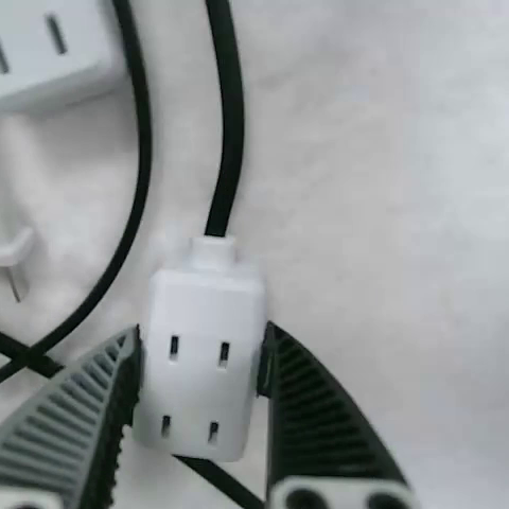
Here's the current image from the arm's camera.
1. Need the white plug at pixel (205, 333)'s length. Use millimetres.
It comes to about 52mm.
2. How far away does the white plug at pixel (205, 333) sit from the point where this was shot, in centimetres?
It's roughly 11.0cm from the lens.
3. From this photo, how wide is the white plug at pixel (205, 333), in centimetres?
2.7cm or so.
